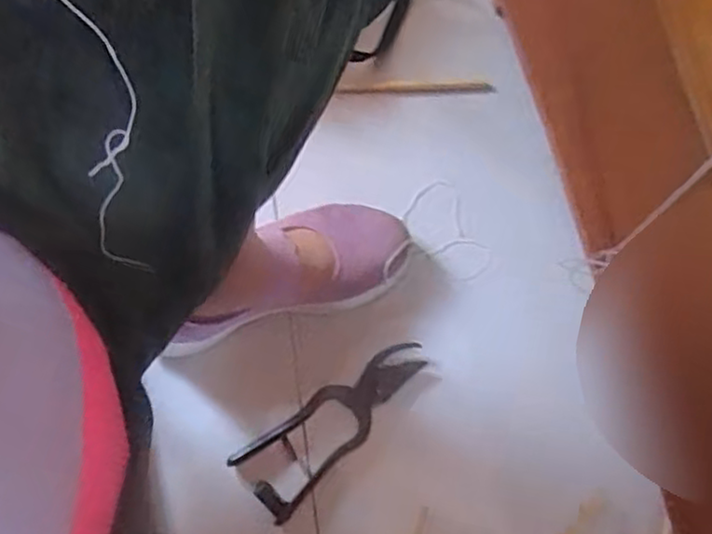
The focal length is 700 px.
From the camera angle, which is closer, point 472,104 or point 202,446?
point 202,446

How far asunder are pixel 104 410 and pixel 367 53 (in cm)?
49.8

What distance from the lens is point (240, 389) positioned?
76.7 cm

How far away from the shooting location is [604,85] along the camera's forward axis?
58.4 centimetres

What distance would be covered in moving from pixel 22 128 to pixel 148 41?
0.231 feet

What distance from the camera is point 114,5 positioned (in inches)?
10.55

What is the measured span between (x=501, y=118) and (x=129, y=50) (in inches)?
19.26

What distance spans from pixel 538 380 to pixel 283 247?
25.8 cm

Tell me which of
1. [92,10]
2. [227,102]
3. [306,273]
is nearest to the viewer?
[92,10]

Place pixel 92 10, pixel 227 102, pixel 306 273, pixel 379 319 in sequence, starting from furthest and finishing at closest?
1. pixel 379 319
2. pixel 306 273
3. pixel 227 102
4. pixel 92 10

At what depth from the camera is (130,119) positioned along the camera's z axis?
11.74 inches

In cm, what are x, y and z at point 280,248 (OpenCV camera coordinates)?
(-6.4, -1.6, 58.4)

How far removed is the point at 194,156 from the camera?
31.1 centimetres

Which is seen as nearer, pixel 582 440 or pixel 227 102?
pixel 227 102

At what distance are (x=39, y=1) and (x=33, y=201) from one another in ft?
0.28

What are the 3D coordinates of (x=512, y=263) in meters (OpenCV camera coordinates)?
(0.146, -0.003, 0.658)

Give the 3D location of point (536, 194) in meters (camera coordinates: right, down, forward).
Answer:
(0.171, -0.069, 0.669)

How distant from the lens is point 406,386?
0.63m

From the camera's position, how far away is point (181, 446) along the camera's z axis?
0.59 m

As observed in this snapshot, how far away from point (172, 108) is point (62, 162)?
0.06 meters

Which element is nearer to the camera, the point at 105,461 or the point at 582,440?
the point at 105,461

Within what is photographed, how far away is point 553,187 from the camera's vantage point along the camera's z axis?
0.66m

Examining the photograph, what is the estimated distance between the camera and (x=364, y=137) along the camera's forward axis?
71.5cm
